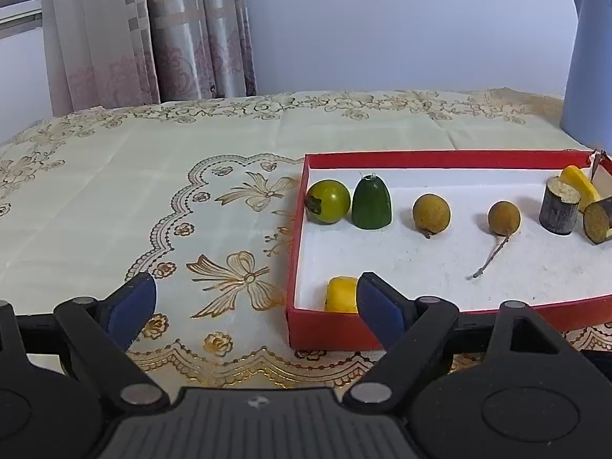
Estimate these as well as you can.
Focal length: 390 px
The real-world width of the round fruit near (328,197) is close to 1.4in.
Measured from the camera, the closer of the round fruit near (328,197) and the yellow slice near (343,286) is the yellow slice.
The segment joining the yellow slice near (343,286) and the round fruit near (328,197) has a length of 3.7in.
